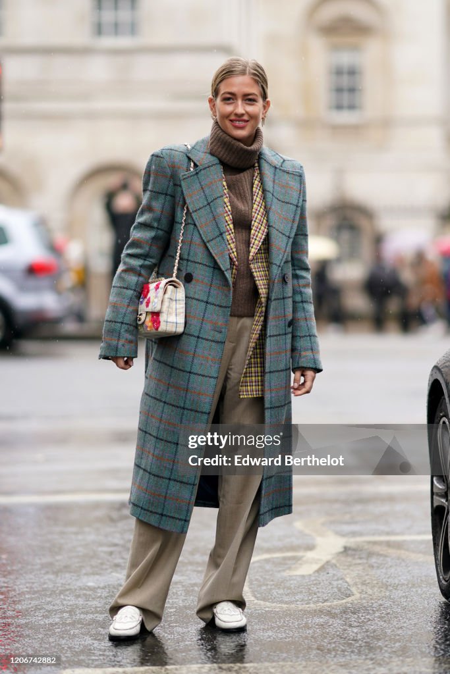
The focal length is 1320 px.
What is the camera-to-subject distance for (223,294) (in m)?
4.45

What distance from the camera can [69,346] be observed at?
20828 mm

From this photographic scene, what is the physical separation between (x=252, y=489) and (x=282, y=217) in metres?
0.94

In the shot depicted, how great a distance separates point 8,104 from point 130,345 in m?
23.9

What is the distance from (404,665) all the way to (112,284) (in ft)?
5.22

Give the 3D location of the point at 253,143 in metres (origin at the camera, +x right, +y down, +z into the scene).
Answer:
(0.10, -0.67, 4.56)

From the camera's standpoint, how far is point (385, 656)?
14.0 feet

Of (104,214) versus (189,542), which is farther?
(104,214)

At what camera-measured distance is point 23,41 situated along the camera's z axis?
89.5 ft

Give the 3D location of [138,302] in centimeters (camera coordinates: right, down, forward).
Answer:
(-30, -12, 453)

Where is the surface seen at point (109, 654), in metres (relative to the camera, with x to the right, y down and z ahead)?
(-0.38, 1.03, 4.29)

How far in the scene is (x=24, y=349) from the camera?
64.9 ft

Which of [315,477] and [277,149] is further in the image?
[277,149]

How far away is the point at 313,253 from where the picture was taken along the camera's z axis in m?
27.3

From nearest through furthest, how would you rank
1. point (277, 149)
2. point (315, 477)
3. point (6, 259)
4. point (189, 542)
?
point (189, 542), point (315, 477), point (6, 259), point (277, 149)

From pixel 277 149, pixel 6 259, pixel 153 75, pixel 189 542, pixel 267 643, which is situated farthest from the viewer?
pixel 277 149

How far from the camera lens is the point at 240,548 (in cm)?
461

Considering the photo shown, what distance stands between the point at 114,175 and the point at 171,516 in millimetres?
24265

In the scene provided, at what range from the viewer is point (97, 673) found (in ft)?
13.4

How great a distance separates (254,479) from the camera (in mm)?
4539

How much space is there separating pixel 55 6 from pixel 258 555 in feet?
76.1

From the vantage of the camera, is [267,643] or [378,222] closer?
[267,643]

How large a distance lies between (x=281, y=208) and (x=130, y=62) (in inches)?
917
